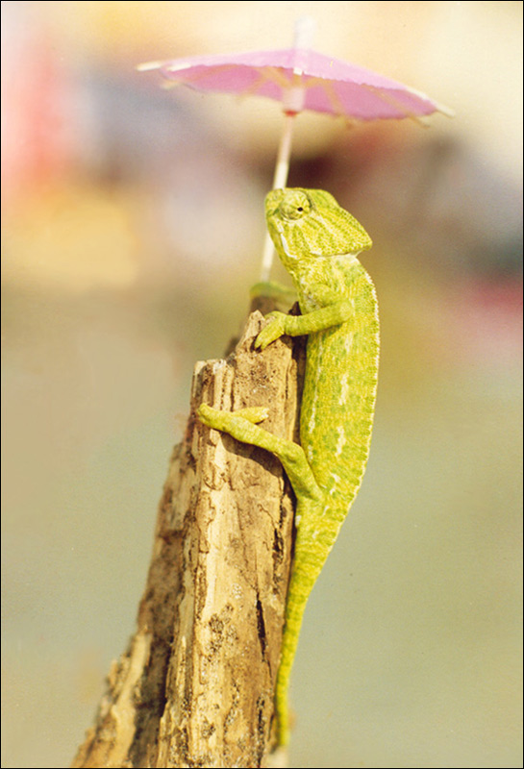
depth to point (112, 536) (meters): 0.244
the chameleon at (325, 387)/the pink cocktail umbrella closer to camera: chameleon
distance camera to point (196, 135) (meters): 0.256
range to point (324, 414) (meters): 0.183
point (397, 190) depth (meters): 0.251
estimated 3D distance, the pink cocktail umbrella at (300, 90) to the chameleon at (325, 387) (meters): 0.103
